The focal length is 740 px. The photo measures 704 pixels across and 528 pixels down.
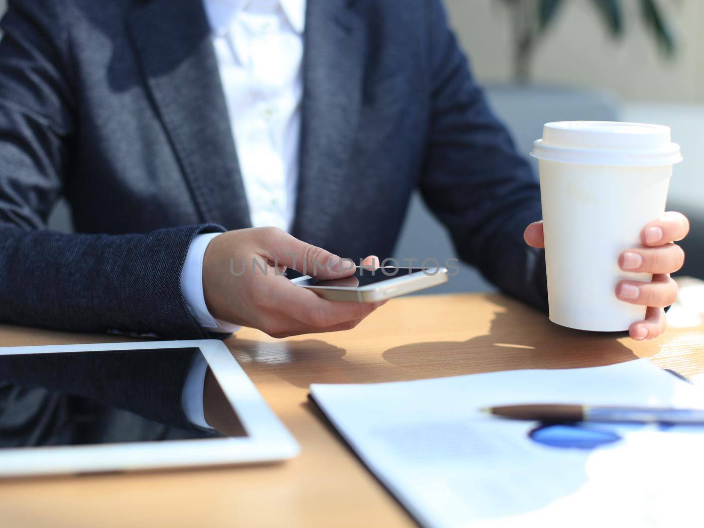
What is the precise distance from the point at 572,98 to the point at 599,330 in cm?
113

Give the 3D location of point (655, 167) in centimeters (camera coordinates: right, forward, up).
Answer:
(21, 53, 7)

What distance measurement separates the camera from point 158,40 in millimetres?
968

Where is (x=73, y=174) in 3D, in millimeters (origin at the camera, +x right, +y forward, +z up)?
(-381, 1005, 122)

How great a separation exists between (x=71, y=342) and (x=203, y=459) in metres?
0.29

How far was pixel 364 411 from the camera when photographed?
444 millimetres

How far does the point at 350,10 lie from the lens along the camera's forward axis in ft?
3.50

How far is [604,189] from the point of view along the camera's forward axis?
1.73ft

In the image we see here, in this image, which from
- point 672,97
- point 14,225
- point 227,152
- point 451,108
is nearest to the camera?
point 14,225

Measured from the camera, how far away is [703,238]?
1103 millimetres

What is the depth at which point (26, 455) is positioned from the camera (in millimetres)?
367

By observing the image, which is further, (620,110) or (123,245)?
(620,110)

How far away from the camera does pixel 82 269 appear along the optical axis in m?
0.64

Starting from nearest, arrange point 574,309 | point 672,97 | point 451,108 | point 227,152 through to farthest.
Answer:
point 574,309 → point 227,152 → point 451,108 → point 672,97

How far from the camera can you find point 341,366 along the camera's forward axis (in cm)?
55

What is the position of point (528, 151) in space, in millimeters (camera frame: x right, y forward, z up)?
(371, 1559, 236)

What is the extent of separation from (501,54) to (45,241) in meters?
2.05

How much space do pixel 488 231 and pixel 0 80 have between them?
0.65m

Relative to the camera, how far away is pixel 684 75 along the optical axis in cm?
247

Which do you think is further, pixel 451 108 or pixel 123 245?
pixel 451 108

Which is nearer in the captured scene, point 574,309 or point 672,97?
point 574,309

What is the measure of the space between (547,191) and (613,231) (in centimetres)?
6

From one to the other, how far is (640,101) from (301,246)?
7.36 feet
